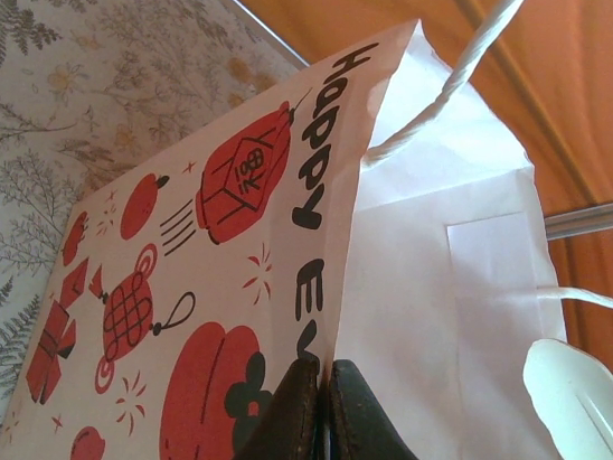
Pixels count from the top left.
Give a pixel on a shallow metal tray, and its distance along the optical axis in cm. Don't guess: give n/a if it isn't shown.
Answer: n/a
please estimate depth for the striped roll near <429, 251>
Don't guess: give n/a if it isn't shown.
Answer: n/a
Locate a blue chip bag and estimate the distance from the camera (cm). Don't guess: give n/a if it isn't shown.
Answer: n/a
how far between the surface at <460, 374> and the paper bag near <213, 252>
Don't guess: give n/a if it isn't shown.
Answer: Between the surface at <460, 374> and the paper bag near <213, 252>, the distance is 12.7 centimeters.
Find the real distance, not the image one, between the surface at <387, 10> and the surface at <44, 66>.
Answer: The straight-line distance between the surface at <387, 10> and the surface at <44, 66> is 36.6 centimeters.
